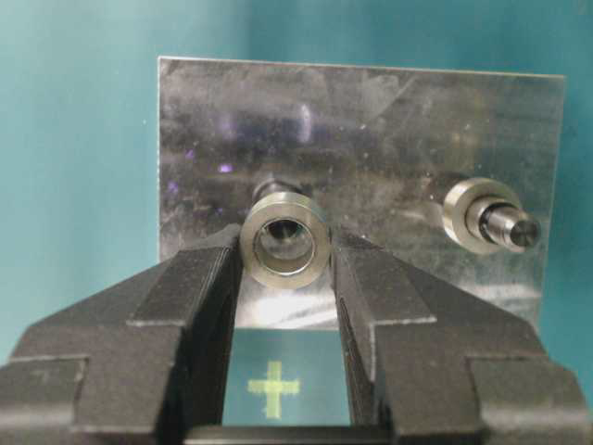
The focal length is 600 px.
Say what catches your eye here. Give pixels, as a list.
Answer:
- washer (284, 240)

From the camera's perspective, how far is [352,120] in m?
0.22

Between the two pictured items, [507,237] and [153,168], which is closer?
[507,237]

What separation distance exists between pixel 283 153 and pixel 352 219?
0.118 ft

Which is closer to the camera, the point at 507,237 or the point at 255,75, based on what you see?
the point at 507,237

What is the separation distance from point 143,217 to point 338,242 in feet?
0.44

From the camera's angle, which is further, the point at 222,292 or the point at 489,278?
the point at 489,278

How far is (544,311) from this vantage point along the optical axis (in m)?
0.27

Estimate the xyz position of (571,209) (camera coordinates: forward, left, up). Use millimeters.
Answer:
(257, -119, 9)

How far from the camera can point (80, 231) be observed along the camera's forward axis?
0.25m

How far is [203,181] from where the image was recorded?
0.22 metres

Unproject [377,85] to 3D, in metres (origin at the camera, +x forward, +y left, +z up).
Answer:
(0.220, -0.031, 0.053)

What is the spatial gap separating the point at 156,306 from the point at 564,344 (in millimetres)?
226

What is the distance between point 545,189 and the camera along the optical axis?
9.03 inches

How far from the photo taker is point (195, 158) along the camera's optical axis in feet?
0.73

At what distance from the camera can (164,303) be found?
9.9 cm

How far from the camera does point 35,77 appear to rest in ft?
0.78

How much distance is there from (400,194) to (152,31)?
11.6cm
